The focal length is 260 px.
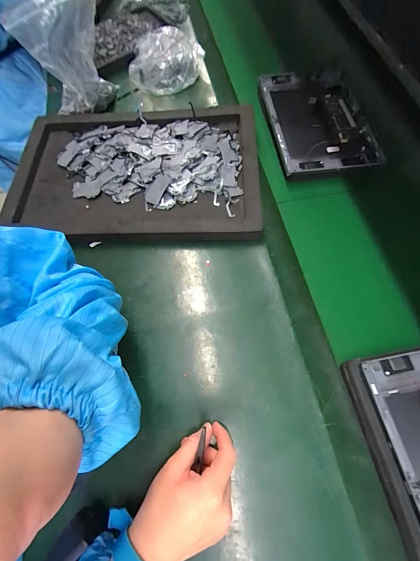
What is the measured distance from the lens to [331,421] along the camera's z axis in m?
0.310

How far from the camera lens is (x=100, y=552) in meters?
0.229

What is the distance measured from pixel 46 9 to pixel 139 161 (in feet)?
0.800

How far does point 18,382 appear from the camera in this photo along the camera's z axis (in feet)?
0.400

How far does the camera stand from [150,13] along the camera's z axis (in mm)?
620

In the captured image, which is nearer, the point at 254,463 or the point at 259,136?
the point at 254,463

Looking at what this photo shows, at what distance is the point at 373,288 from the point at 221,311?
216 millimetres

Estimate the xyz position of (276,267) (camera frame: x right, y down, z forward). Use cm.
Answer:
(9.7, -1.8, 39.3)

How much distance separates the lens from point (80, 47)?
461mm

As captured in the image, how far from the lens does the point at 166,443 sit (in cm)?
30.2

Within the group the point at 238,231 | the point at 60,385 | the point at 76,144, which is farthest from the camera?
the point at 76,144

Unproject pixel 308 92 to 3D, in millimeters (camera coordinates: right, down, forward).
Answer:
(186, -356, 522)

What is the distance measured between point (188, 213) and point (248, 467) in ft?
1.132

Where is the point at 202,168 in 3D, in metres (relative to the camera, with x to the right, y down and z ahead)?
(-0.013, -0.184, 0.443)

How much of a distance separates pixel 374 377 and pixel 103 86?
0.658m

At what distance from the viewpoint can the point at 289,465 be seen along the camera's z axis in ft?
0.949

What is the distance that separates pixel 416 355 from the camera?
32.7 centimetres

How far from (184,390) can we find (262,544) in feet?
0.552

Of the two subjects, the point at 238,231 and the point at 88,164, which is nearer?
the point at 238,231

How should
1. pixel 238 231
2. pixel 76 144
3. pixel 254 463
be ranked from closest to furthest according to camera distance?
pixel 254 463
pixel 238 231
pixel 76 144

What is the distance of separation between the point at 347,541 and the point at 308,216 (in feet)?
1.347

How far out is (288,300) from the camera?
0.371 meters

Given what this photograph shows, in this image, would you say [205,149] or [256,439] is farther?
[205,149]
